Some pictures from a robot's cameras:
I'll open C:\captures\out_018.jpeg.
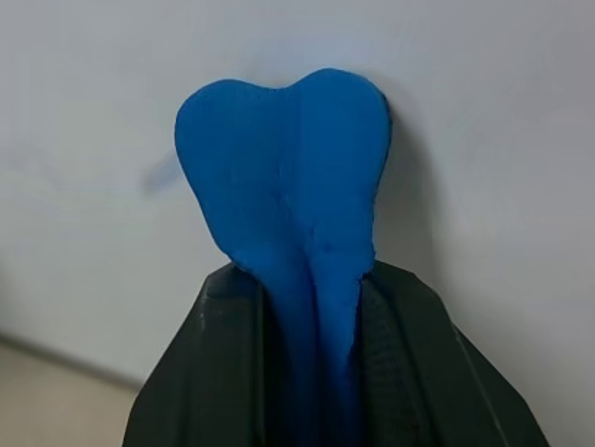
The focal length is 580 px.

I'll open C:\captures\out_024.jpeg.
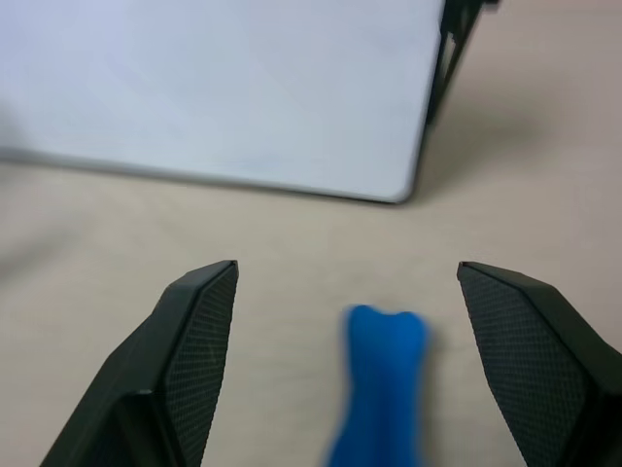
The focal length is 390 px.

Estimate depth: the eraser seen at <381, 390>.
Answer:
About 15.1 cm
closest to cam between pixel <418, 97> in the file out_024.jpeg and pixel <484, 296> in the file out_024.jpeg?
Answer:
Pixel <484, 296> in the file out_024.jpeg
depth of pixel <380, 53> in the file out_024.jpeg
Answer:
About 17.2 cm
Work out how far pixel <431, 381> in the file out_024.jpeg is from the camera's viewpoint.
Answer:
About 15.2 cm
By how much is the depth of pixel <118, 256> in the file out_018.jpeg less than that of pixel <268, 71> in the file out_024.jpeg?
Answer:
4.2 cm
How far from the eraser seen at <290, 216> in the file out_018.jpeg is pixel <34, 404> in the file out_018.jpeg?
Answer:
About 13.3 cm
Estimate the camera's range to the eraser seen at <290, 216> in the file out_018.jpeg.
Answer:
About 8.9 cm
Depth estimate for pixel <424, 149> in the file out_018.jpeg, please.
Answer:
About 10.3 cm
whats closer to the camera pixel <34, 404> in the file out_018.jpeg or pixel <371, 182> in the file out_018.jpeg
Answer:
Pixel <371, 182> in the file out_018.jpeg
